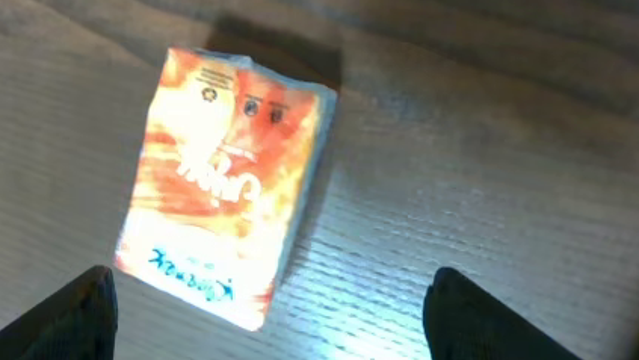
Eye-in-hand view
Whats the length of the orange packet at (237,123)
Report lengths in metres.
Based on the photo, the length of the orange packet at (237,123) is estimated at 0.073 m.
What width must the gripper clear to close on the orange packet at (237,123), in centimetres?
The orange packet at (237,123) is approximately 5.2 cm in width.
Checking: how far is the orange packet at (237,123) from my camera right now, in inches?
The camera sees the orange packet at (237,123) at a depth of 5.5 in.
